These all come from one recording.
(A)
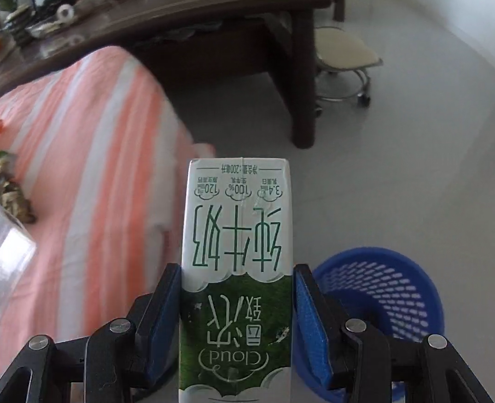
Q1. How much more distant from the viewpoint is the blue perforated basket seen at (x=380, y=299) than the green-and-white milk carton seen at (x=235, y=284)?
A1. The blue perforated basket seen at (x=380, y=299) is 16.1 in farther back.

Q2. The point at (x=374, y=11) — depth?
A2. It's about 64.1 in away.

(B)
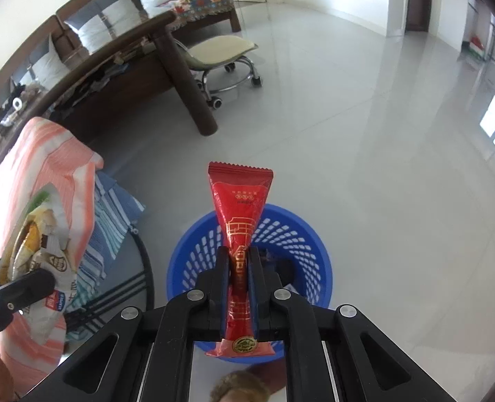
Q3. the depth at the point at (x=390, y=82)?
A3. Roughly 31.5 in from the viewpoint.

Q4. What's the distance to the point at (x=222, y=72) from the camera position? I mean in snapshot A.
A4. I'd estimate 35.9 in.

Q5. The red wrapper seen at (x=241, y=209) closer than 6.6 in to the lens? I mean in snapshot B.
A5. Yes

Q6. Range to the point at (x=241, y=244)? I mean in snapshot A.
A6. I'd say 4.2 in.

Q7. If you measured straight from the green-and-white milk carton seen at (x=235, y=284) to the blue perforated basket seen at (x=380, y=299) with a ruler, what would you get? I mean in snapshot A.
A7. My estimate is 20.5 in.

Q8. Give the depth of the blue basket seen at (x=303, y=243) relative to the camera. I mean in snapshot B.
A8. 13.7 in.

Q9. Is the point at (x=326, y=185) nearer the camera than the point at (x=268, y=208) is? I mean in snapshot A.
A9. No

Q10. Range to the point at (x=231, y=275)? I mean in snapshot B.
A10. I'd say 4.2 in.

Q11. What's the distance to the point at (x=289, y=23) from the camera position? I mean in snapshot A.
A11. Around 22.6 in.

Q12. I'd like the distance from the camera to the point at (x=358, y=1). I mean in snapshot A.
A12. The point at (x=358, y=1) sits about 69.6 in away.

